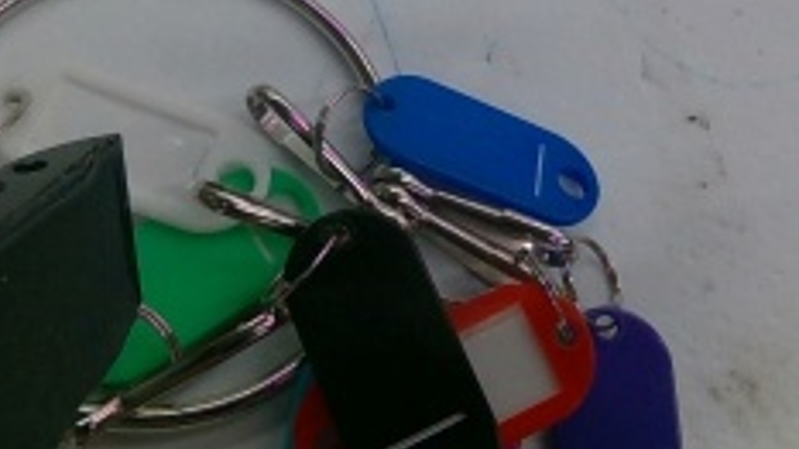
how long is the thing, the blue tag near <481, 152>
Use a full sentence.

The estimated length of the blue tag near <481, 152> is 46 mm.

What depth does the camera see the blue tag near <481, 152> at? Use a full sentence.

The camera is separated from the blue tag near <481, 152> by 138 mm.

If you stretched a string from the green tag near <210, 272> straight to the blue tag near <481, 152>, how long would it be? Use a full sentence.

The green tag near <210, 272> and the blue tag near <481, 152> sit about 52 mm from each other.

